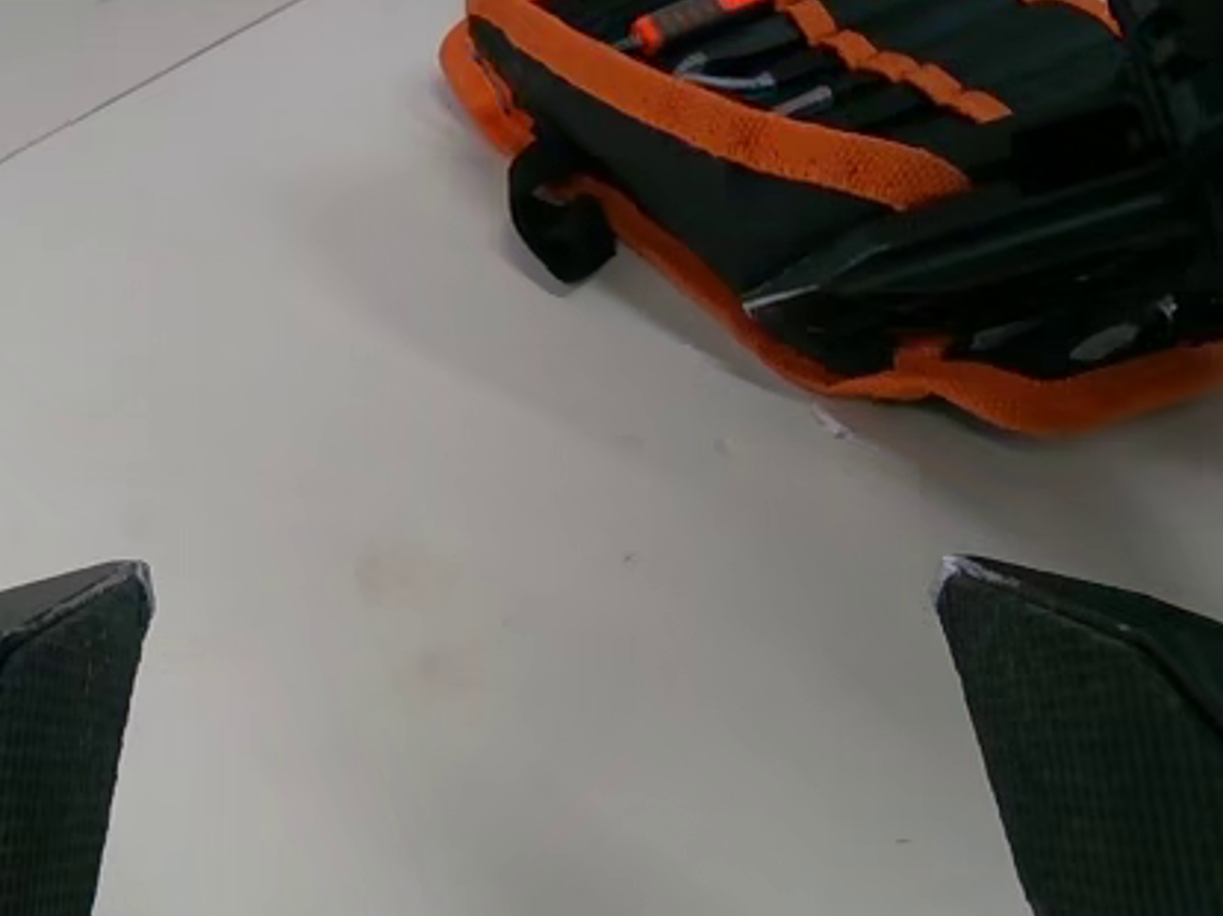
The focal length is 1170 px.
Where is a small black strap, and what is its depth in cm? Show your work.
Location: (570, 237)
Opposite edges: (518, 226), (589, 196)
Apparent size = sqrt((589 - 518)^2 + (226 - 196)^2) = 77 px
True size ≈ 1.8 cm
Distance = focal length * true size / apparent size = 1170 * 1.8 / 77 = 27.4 cm
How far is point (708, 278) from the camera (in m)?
0.244
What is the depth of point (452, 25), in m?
0.338
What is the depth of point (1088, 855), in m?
0.080
